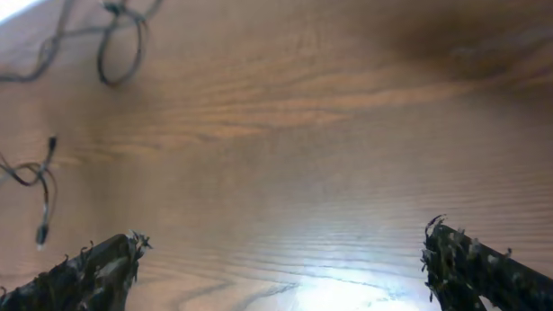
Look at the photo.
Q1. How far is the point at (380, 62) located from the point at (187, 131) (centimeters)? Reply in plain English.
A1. 26.1 cm

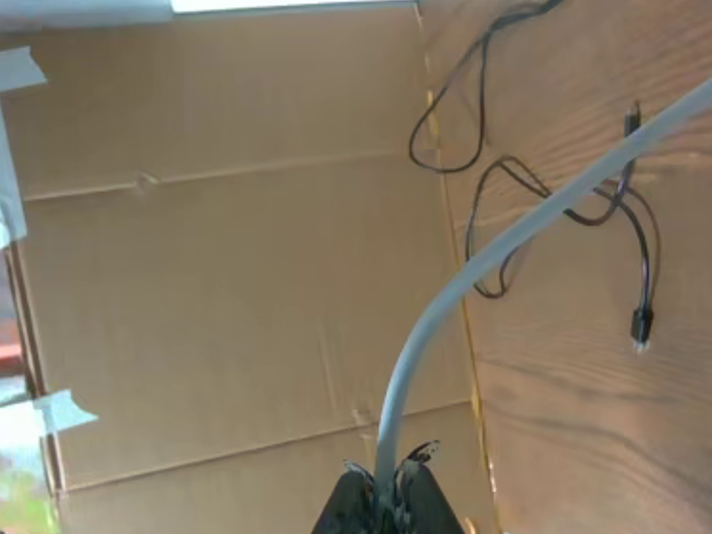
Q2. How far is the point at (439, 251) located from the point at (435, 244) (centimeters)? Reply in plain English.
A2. 1.3 cm

